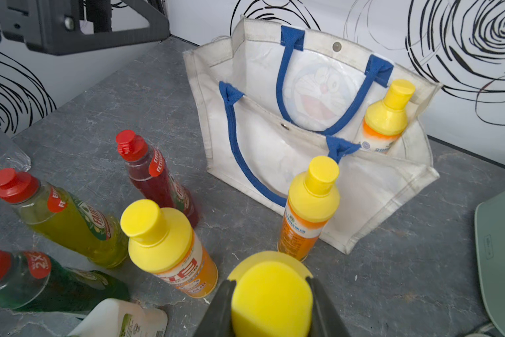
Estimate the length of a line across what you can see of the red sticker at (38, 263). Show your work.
Real span ≈ 2.6 cm
Edge pixels: (34, 252), (44, 277)
Apparent span = √((44 - 34)² + (277 - 252)²) = 27 px
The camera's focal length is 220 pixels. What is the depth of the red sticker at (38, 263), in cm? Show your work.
Depth = focal length · real span / apparent span = 220 · 2.6 / 27 = 21.2 cm
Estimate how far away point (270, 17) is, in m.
0.61
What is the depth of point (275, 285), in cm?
7.9
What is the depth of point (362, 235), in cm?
34.6
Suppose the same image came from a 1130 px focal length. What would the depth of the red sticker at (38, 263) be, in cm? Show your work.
Depth = focal length · real span / apparent span = 1130 · 2.6 / 27 = 108.8 cm
